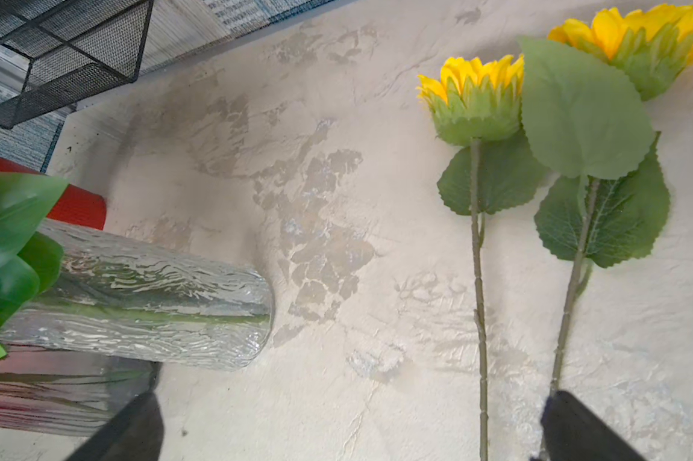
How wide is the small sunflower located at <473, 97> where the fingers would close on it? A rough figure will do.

About 6 centimeters.

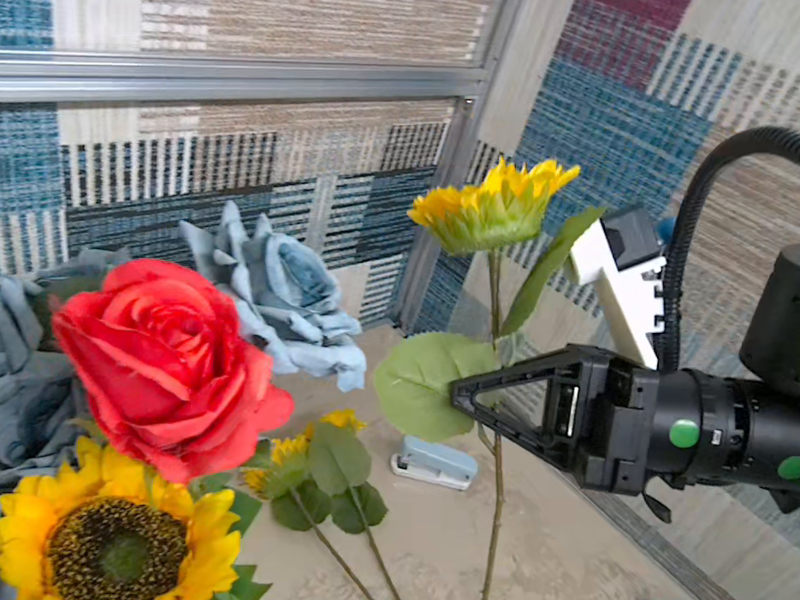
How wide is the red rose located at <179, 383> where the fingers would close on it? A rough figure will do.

About 6 centimeters.

